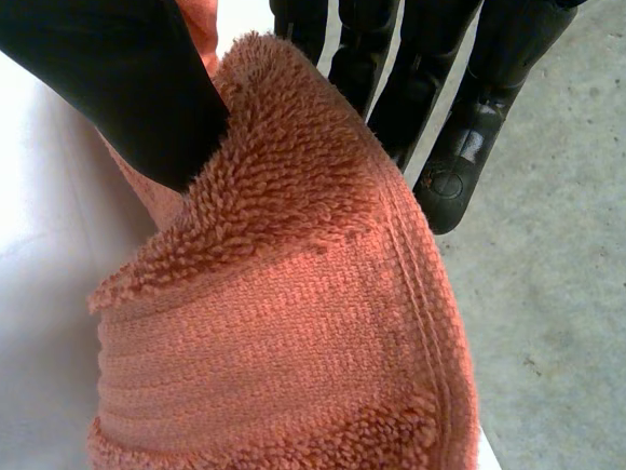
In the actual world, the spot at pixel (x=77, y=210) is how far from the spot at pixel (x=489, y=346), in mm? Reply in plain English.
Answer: A string stretched from the spot at pixel (x=77, y=210) to the spot at pixel (x=489, y=346) would measure 600 mm.
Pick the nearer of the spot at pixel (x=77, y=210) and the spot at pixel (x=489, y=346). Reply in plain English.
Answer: Of the spot at pixel (x=489, y=346) and the spot at pixel (x=77, y=210), the one nearer the lens is the spot at pixel (x=77, y=210).
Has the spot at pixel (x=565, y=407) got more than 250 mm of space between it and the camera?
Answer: yes
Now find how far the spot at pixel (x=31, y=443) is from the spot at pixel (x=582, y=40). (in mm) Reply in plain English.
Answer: From the spot at pixel (x=582, y=40) to the spot at pixel (x=31, y=443) it is 739 mm.
